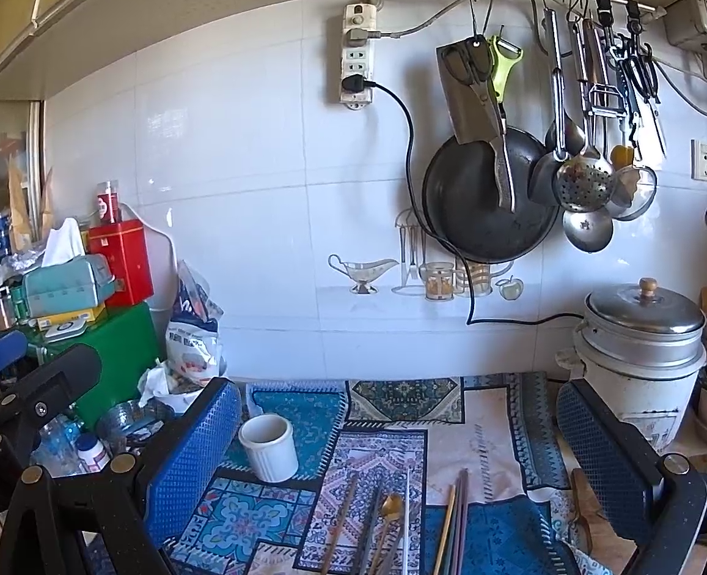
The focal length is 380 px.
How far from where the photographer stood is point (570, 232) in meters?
0.553

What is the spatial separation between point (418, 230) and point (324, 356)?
1.089ft

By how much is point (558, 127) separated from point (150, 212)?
85.5 cm

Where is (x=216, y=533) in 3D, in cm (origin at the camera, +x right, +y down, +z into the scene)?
(-22.5, 37.8, 46.8)

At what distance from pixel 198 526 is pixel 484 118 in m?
0.783

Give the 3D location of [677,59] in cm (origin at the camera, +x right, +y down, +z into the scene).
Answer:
(64.4, -46.9, 44.3)

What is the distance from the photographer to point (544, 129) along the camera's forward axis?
1.858 feet

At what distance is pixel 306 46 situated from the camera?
609 millimetres

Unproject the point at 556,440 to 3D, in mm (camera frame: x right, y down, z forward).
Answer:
(374, 294, 594)

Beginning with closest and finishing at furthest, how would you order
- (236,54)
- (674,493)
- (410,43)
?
(674,493) < (410,43) < (236,54)

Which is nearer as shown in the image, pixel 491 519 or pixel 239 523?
pixel 491 519

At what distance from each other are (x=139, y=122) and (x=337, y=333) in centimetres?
67.7

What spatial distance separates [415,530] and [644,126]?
752 millimetres

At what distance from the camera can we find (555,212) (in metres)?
0.578

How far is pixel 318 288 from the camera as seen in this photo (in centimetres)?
75.2

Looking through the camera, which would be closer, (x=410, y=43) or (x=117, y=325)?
(x=410, y=43)

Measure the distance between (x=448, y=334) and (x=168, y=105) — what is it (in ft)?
2.565

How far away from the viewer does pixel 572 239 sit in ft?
1.800

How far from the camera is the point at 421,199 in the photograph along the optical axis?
2.161 ft

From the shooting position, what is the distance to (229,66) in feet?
2.126

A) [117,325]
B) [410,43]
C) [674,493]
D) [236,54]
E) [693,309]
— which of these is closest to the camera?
[674,493]

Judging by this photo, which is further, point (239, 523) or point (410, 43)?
point (410, 43)

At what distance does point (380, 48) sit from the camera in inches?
22.93
